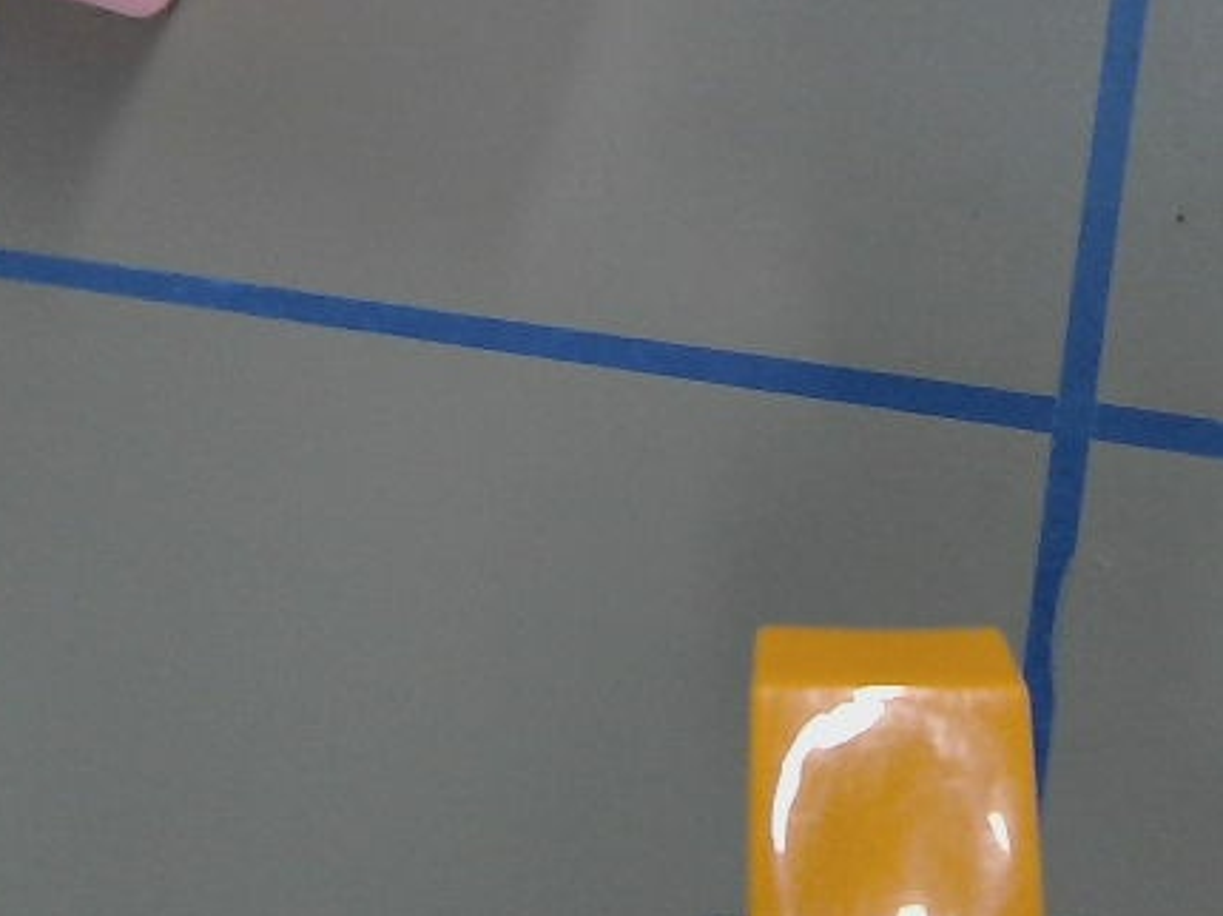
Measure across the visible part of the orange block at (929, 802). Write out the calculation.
Real span ~ 3.2 cm
Opposite edges: (752, 802), (1033, 802)
Apparent span = 1033 - 752 = 281 px
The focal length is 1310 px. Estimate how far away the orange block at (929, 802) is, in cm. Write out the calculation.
Depth = focal length * real span / apparent span = 1310 * 3.2 / 281 = 14.9 cm
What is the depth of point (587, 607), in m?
0.38
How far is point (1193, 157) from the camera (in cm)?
35.2
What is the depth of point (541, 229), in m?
0.40
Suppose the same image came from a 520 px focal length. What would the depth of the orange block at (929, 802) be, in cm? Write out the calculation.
Depth = focal length * real span / apparent span = 520 * 3.2 / 281 = 5.9 cm
